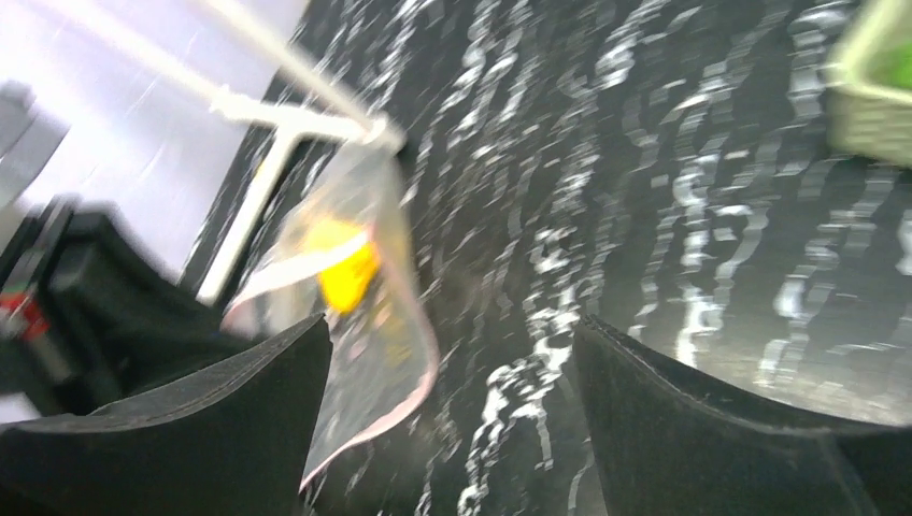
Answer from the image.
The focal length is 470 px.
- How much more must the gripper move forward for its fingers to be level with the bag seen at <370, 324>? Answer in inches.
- 6.5 inches more.
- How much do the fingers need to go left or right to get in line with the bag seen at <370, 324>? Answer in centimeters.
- Roughly 8.0 centimeters left for the bag seen at <370, 324>.
